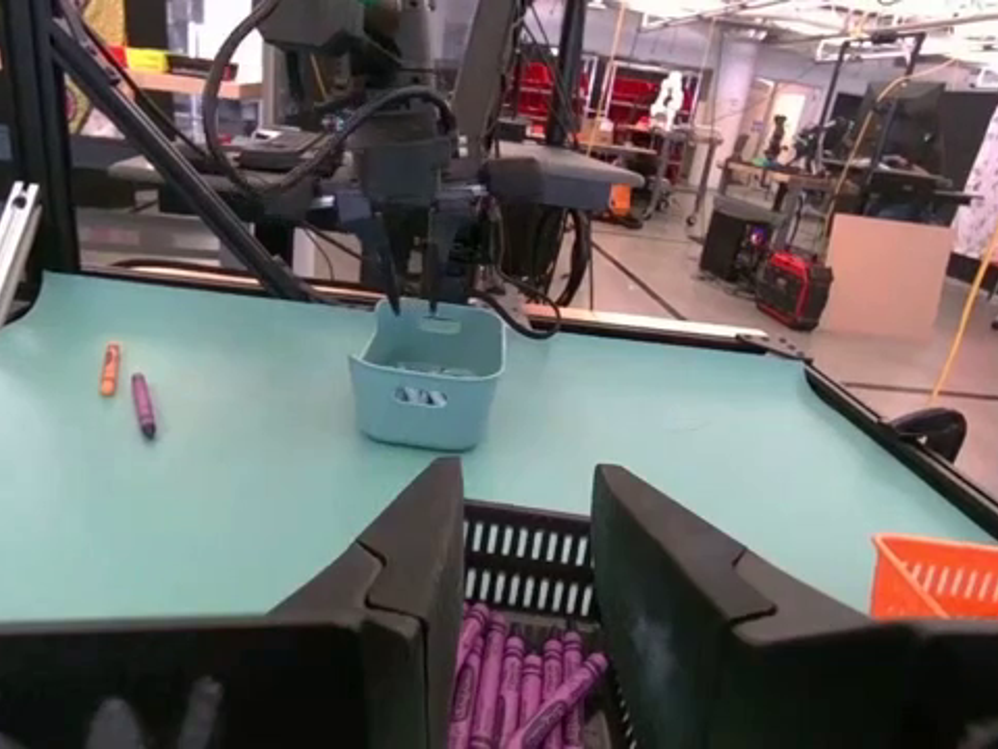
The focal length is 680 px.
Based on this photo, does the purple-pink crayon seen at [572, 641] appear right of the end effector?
yes
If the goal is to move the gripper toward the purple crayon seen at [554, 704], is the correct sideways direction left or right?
right
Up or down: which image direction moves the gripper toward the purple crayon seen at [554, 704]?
down
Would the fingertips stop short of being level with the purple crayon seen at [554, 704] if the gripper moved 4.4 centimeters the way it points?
yes
